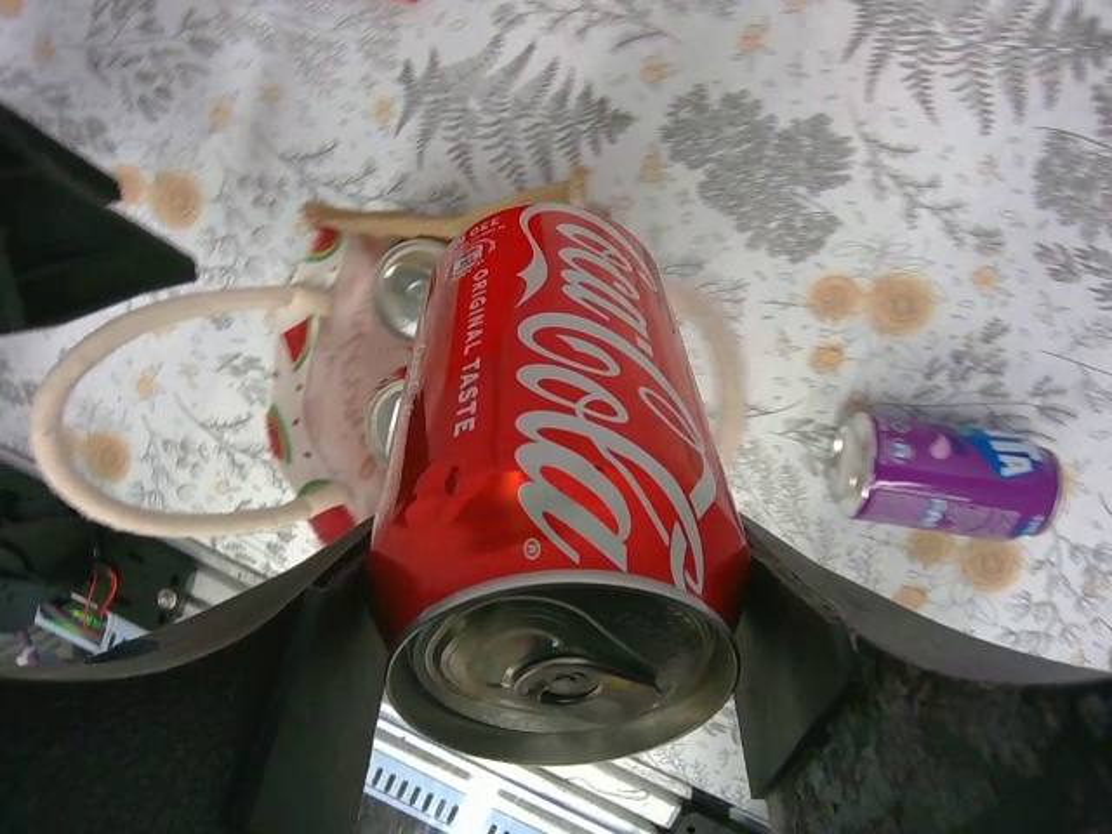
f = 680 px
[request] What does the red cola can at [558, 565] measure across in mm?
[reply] 58 millimetres
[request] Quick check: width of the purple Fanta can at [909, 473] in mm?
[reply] 59 millimetres
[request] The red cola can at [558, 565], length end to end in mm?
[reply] 116 millimetres
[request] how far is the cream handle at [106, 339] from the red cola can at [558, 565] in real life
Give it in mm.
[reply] 252 millimetres
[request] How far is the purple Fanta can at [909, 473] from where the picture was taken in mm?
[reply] 380 millimetres
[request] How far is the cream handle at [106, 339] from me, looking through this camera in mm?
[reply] 261 millimetres
